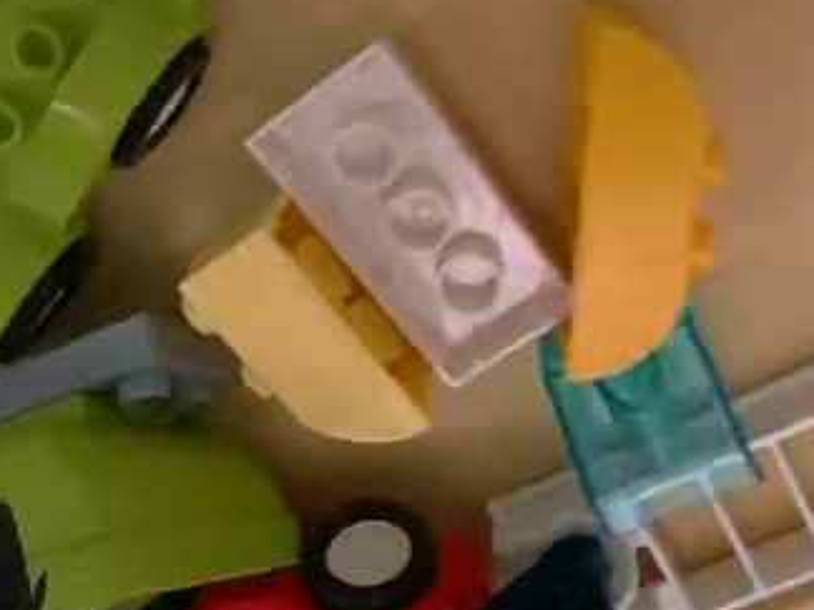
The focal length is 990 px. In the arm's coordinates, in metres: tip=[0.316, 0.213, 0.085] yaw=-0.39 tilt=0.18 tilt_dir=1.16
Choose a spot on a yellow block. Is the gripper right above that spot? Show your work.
Yellow block: pixel (317, 347)
Going straight down, the gripper lands at: (495, 235)
Error right in the picture ≈ -0.032 m
Error up in the picture ≈ -0.015 m
Picture right, in the arm's axes = (cos(yaw), sin(yaw)) = (cos(-0.39), sin(-0.39)) = (0.925, -0.380)
Picture up, in the arm's axes = (-sin(yaw), cos(yaw)) = (0.380, 0.925)
Move = error right · picture right + error up · picture up = -0.032 · (0.925, -0.380) + (-0.015) · (0.380, 0.925) = (-0.035, -0.002) m
Goal = tip + move = (0.316, 0.213) + (-0.035, -0.002) = (0.281, 0.211) m
Distance to move = √((-0.035)² + (-0.002)²) = 0.035 m
Lined up (within 0.02 m)? 0.035 ≥ 0.02, so no
